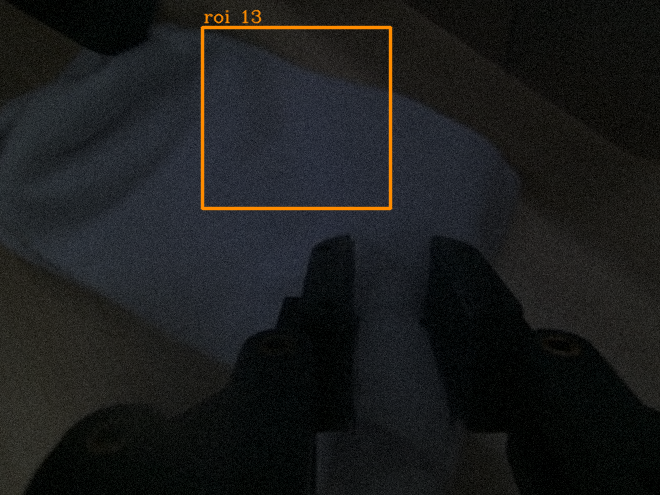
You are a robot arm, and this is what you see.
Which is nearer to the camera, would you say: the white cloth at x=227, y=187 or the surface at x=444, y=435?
The surface at x=444, y=435.
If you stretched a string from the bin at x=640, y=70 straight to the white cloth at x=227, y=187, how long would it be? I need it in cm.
10 centimetres.
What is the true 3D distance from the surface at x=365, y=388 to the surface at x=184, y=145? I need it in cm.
8 centimetres.
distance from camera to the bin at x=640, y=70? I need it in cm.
10 centimetres.
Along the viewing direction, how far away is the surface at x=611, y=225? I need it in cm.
12 centimetres.
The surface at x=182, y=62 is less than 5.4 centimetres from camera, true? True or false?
False.
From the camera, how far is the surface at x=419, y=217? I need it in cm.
10 centimetres.
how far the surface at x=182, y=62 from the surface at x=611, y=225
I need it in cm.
13 centimetres.
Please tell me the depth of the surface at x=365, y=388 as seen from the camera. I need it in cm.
9 centimetres.
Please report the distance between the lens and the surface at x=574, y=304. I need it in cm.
11 centimetres.
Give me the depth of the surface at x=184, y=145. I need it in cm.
13 centimetres.
